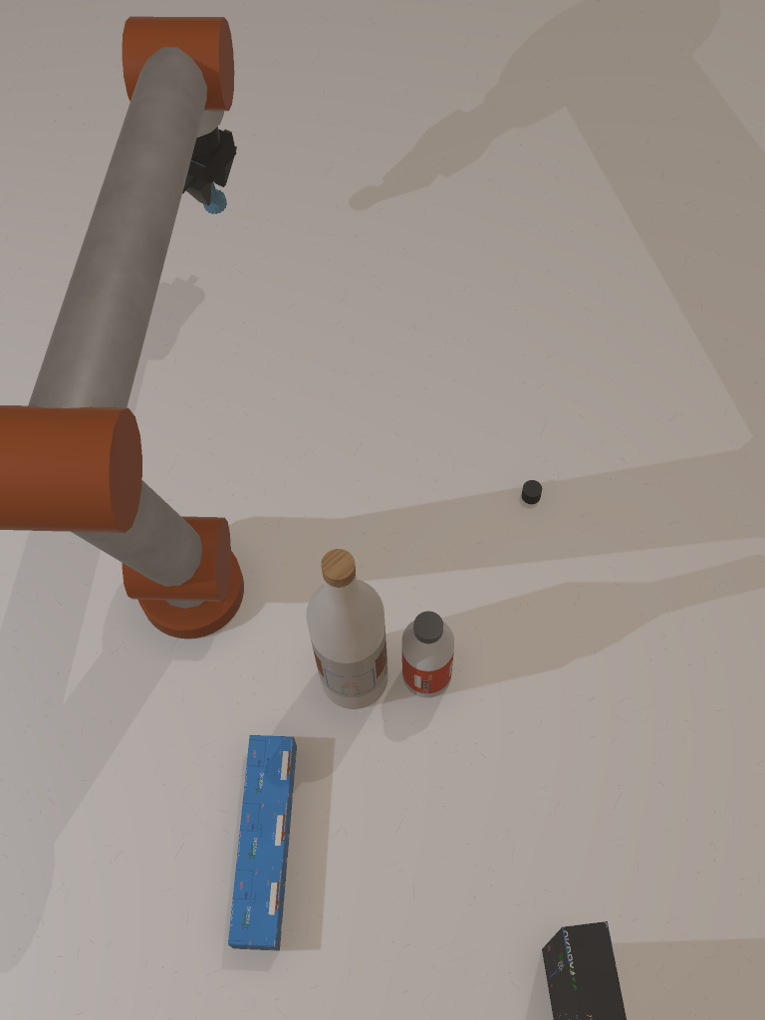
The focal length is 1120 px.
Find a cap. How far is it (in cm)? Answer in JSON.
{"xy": [531, 492], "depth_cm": 132.9}
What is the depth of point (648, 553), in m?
1.309
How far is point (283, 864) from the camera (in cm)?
112.5
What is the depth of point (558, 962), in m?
1.006
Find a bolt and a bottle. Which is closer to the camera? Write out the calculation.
Bolt: pixel (216, 201), depth ≈ 136.2 cm
Bottle: pixel (427, 655), depth ≈ 113.4 cm
Comparison: 113.4 < 136.2
Answer: bottle
